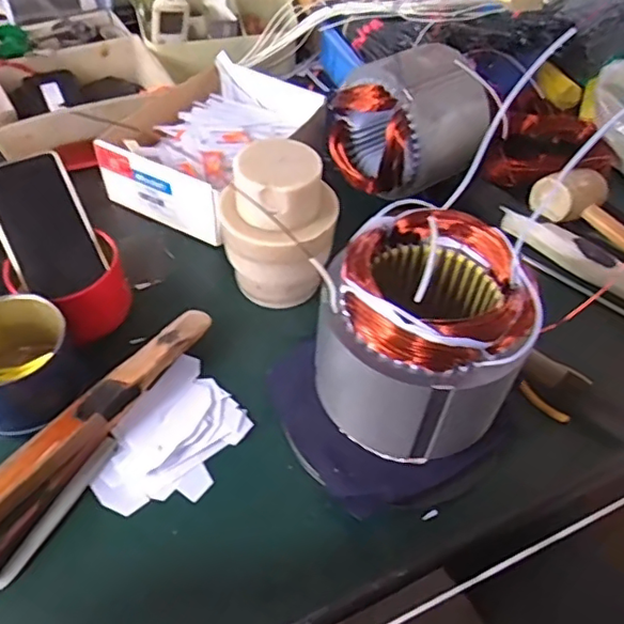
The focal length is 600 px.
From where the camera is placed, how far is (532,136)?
2.767ft

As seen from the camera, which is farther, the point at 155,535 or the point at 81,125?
the point at 81,125

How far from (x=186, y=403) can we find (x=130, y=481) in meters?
0.084

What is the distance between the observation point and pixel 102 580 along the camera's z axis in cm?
44.0

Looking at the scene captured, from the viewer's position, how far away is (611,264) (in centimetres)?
65.8

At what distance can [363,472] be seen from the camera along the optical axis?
0.481 metres

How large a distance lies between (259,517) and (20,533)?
18.0 cm

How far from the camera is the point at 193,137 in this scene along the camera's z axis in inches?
29.11

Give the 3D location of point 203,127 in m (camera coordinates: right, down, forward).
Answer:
(-0.137, -0.233, 0.753)

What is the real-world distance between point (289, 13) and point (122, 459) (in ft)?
2.413

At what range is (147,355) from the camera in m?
0.534

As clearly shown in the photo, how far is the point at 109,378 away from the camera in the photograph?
51.6 centimetres

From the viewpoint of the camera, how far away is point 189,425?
520 millimetres

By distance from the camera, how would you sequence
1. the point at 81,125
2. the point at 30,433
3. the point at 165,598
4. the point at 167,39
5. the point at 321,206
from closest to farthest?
1. the point at 165,598
2. the point at 30,433
3. the point at 321,206
4. the point at 81,125
5. the point at 167,39

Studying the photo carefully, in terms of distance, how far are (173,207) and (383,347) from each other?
378 millimetres

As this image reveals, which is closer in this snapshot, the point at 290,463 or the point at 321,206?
the point at 290,463

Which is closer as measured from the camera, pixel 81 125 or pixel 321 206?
pixel 321 206

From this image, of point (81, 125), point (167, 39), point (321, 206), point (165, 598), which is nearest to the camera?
point (165, 598)

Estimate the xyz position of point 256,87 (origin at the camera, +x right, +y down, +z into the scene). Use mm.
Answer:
(-75, -305, 810)

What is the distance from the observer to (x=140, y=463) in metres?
0.493

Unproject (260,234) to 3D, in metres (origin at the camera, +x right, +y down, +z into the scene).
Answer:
(-0.047, -0.071, 0.544)

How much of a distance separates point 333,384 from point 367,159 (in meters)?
0.381

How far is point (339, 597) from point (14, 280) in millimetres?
399
